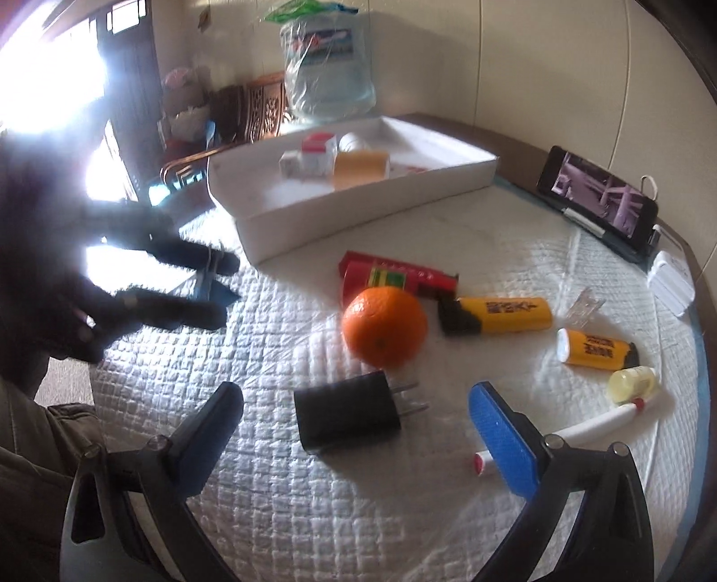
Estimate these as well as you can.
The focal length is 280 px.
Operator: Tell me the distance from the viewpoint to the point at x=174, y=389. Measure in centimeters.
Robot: about 13.1 centimeters
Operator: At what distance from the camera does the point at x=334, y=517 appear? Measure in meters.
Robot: about 0.091 meters
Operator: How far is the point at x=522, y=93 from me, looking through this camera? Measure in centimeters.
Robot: about 44.0 centimeters
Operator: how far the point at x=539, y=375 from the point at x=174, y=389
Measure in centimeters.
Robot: about 21.3 centimeters
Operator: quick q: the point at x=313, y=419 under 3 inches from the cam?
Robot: no
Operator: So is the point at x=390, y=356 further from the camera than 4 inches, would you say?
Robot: yes
